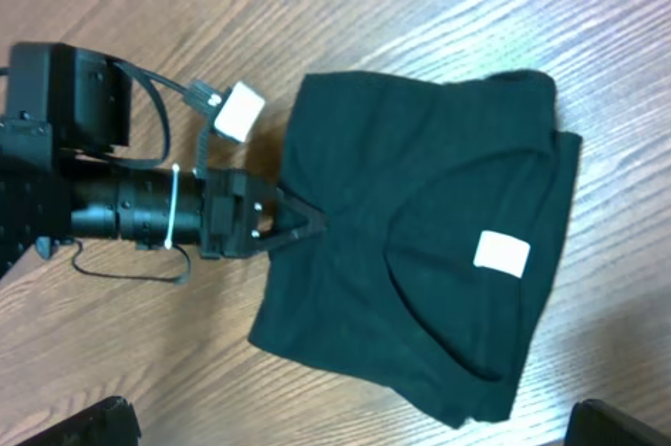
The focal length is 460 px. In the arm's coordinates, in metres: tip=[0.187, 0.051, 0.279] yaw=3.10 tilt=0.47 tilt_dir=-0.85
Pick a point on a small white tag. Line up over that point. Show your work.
Small white tag: pixel (502, 253)
Where the gripper would land: (472, 268)
Offset right in the image: about 0.022 m
Offset up in the image: about 0.012 m
Image right, in the arm's axes = (cos(yaw), sin(yaw)) = (cos(3.10), sin(3.10)) = (-0.999, 0.042)
Image up, in the arm's axes = (-sin(yaw), cos(yaw)) = (-0.042, -0.999)
Move = offset right * image right + offset up * image up = 0.022 * (-0.999, 0.042) + 0.012 * (-0.042, -0.999) = (-0.022, -0.011) m
New position = tip + move = (0.187, 0.051) + (-0.022, -0.011) = (0.165, 0.040) m
Distance to move = sqrt((-0.022)^2 + (-0.011)^2) = 0.025 m
Lined up before moving (within 0.02 m)? 0.025 >= 0.02, so no
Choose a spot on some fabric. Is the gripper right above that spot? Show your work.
Fabric: pixel (430, 164)
Where the gripper would land: (472, 268)
Offset right in the image: about -0.034 m
Offset up in the image: about 0.080 m
Image right, in the arm's axes = (cos(yaw), sin(yaw)) = (cos(3.10), sin(3.10)) = (-0.999, 0.042)
Image up, in the arm's axes = (-sin(yaw), cos(yaw)) = (-0.042, -0.999)
Move = offset right * image right + offset up * image up = -0.034 * (-0.999, 0.042) + 0.080 * (-0.042, -0.999) = (0.031, -0.081) m
New position = tip + move = (0.187, 0.051) + (0.031, -0.081) = (0.218, -0.030) m
Distance to move = sqrt(0.031^2 + (-0.081)^2) = 0.087 m
Lined up (within 0.02 m)? 0.087 >= 0.02, so no
